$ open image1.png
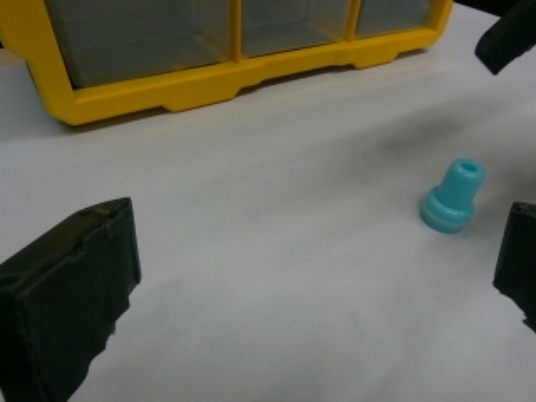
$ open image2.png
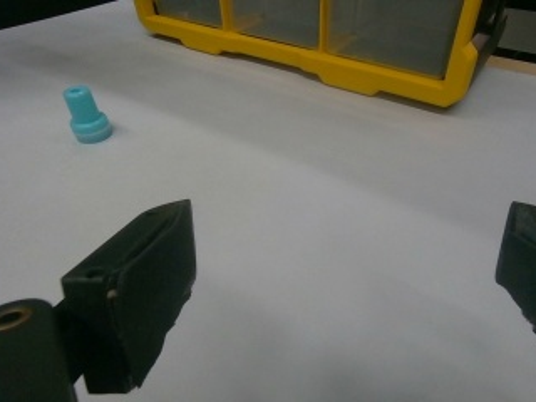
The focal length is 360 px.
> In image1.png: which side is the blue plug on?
Right.
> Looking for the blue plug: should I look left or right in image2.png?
Left.
